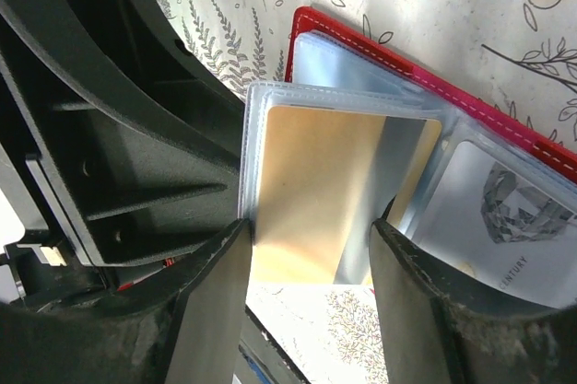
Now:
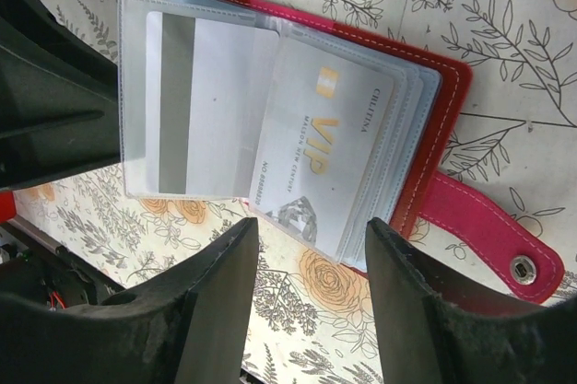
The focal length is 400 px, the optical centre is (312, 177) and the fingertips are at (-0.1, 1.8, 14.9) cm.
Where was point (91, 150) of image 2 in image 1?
[211, 222]
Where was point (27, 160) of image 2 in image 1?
[143, 227]
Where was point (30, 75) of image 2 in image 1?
[151, 143]
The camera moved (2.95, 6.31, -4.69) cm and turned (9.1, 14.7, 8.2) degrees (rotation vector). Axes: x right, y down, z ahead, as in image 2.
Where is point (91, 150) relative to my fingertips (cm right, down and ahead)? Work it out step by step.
In image 1: (211, 222)
Lens distortion: small
Corrected for the turn = (211, 222) rotated by (-9.1, -14.7, -8.2) degrees = (99, 321)
Parallax in y = 321 − 150 = 171 px
Pixels from centre = 321 − 177 = 144 px
Depth = (focal length × move down − pixels from centre × move ahead) / parallax = (400 × 6.31 − 144 × (-4.69)) / 171 = (2524 − (-675.36)) / 171 = 3199.36 / 171 = 18.7 cm
Right of the camera = (x − centre x) × depth / focal length = (91 − 312) × 18.7 / 400 = -10.3 cm
Down from the camera = (y − centre y) × depth / focal length = (150 − 177) × 18.7 / 400 = -1.3 cm
From the fingertips = (right, down, depth) − fingertips = (-10.3, -1.3, 18.7) − (-0.1, 1.8, 14.9) = (-10.2, -3.1, 3.8) cm
Between the fingers? no
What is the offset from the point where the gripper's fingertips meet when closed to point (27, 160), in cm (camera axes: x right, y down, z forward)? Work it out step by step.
In image 1: (143, 227)
Lens distortion: small
Corrected for the turn = (143, 227) rotated by (-9.1, -14.7, -8.2) degrees = (10, 345)
Parallax in y = 345 − 160 = 185 px
Pixels from centre = 345 − 177 = 168 px
Depth = (focal length × move down − pixels from centre × move ahead) / parallax = (400 × 6.31 − 168 × (-4.69)) / 185 = (2524 − (-787.92)) / 185 = 3311.92 / 185 = 17.9 cm
Right of the camera ≈ -12.9 cm
Down from the camera ≈ -0.8 cm
From the fingertips = (right, down, depth) − fingertips = (-12.9, -0.8, 17.9) − (-0.1, 1.8, 14.9) = (-12.8, -2.6, 3.0) cm
Between the fingers? no
